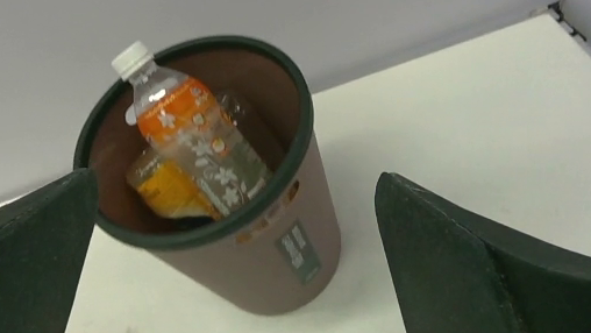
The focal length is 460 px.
| the bin at (260, 254) axial distance ahead of gripper | 6.6 centimeters |
| the capped bottle at (196, 143) from gripper fingertips | 20.4 centimeters |
| the bin at (260, 254) sideways distance from gripper | Right 1.4 centimeters |
